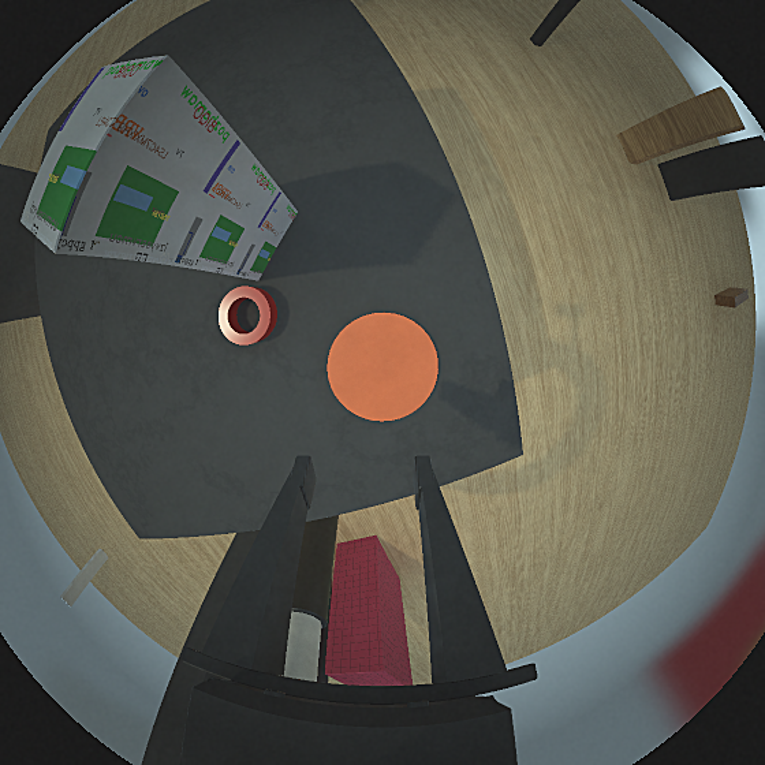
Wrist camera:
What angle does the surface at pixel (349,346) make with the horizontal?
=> roughly 0 deg
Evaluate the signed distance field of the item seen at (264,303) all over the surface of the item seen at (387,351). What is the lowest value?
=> roughly 5.6 cm
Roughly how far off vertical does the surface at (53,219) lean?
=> roughly 90 deg
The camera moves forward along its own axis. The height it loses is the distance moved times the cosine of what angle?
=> roughly 15 deg
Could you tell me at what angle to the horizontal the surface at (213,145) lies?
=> roughly 90 deg
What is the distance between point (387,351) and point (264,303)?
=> roughly 11.4 cm
